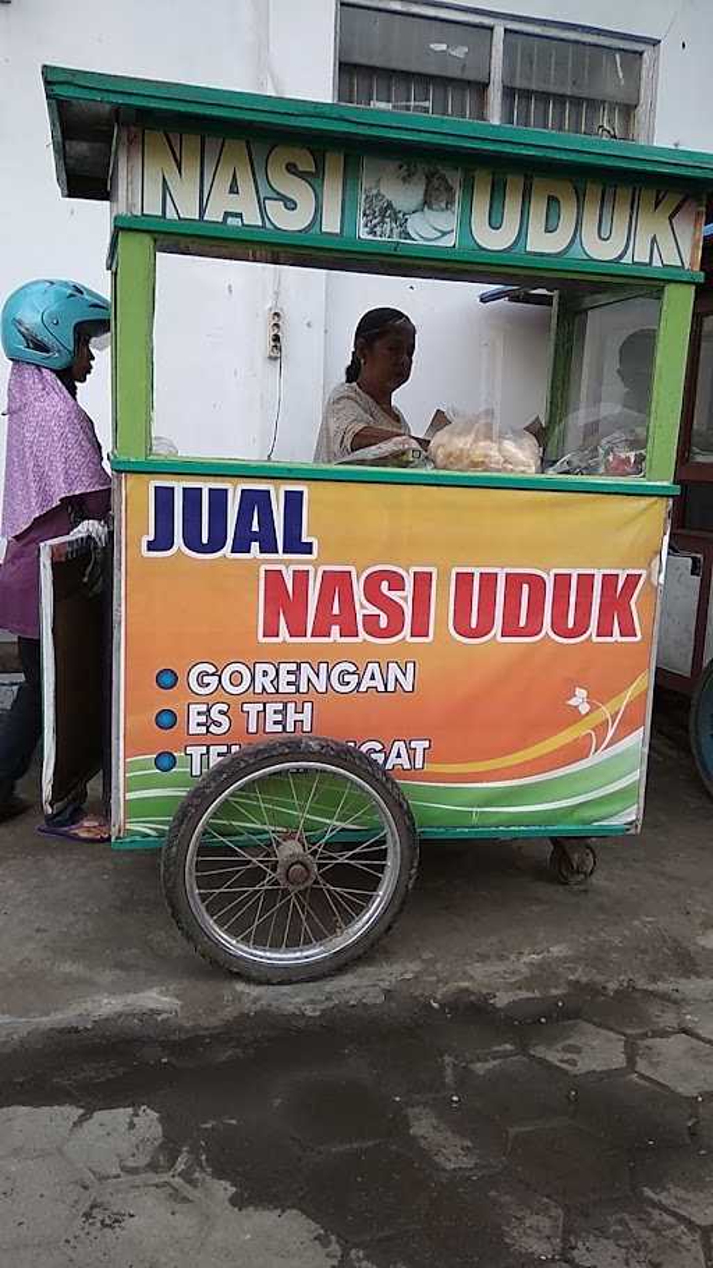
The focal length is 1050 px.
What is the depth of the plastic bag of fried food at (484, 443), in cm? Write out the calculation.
Edges: (428, 445), (541, 450)
Physical size ≈ 32.2 cm
Apparent size = √((541 - 428)² + (450 - 445)²) = 113 px
Depth = focal length × physical size / apparent size = 1050 × 32.2 / 113 = 299.2 cm
